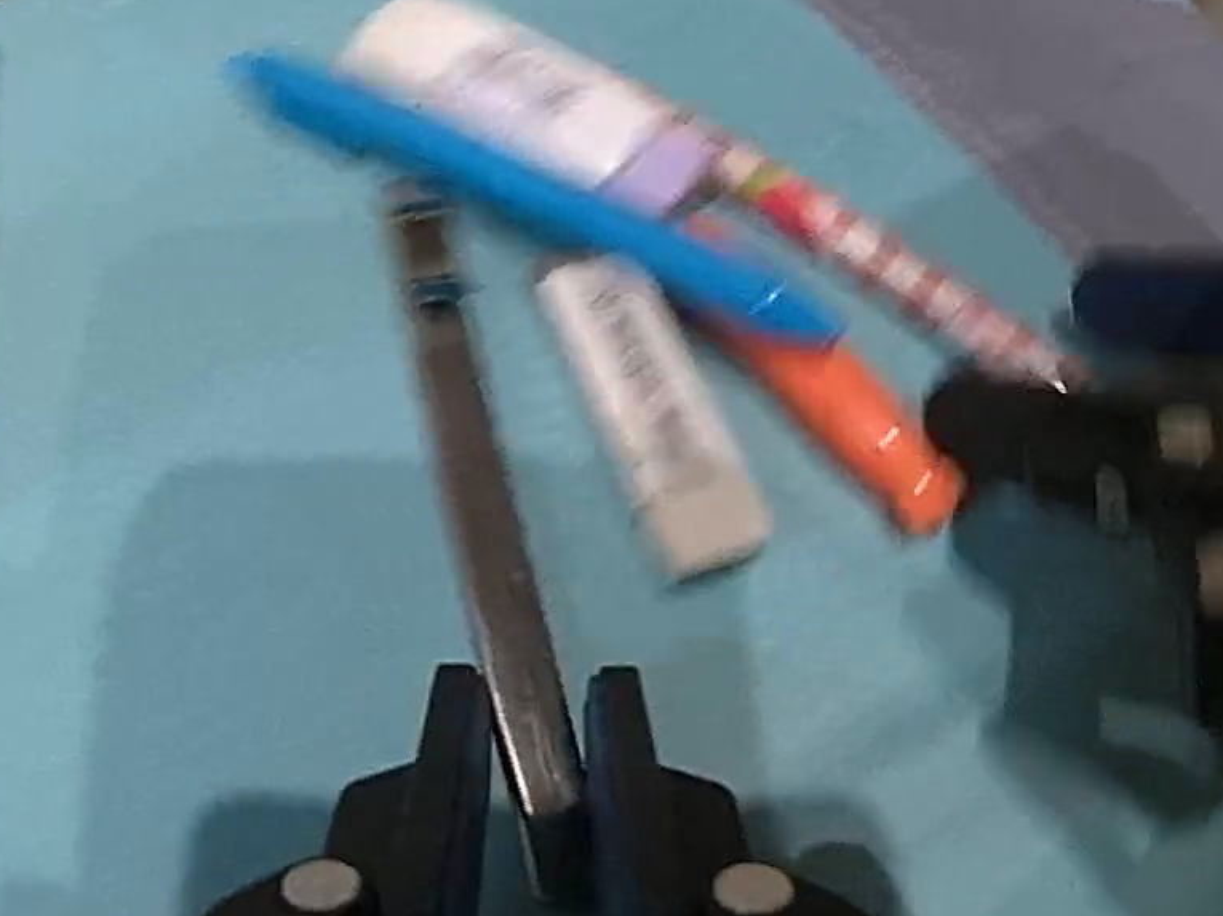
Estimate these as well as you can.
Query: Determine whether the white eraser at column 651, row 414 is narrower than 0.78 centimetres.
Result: no
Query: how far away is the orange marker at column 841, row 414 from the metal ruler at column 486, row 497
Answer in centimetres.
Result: 5.5 centimetres
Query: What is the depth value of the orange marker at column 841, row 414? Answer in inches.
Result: 5.7 inches
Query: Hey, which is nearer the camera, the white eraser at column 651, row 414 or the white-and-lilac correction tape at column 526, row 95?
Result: the white eraser
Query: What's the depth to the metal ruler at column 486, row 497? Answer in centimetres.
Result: 14.1 centimetres
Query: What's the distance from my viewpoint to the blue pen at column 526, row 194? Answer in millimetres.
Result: 163 millimetres
